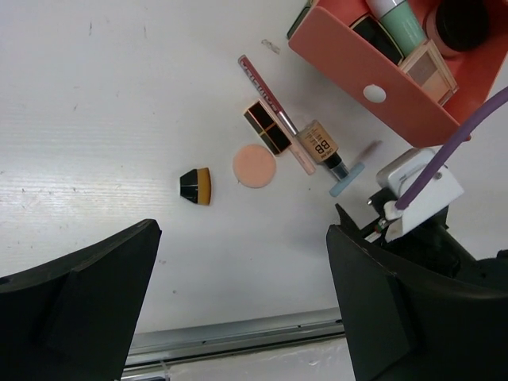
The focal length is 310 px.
Q1. After a quarter turn to the right, which edge would the palette at (x=429, y=67) be closer to, the top or bottom?
A1. bottom

Q2. Would the test x < width / 2 evaluate to true for the black round pot at (x=463, y=20)?
A2. no

Q3. Counting pixel columns from the left edge, does the palette at (x=429, y=67) come before the middle column?
A3. no

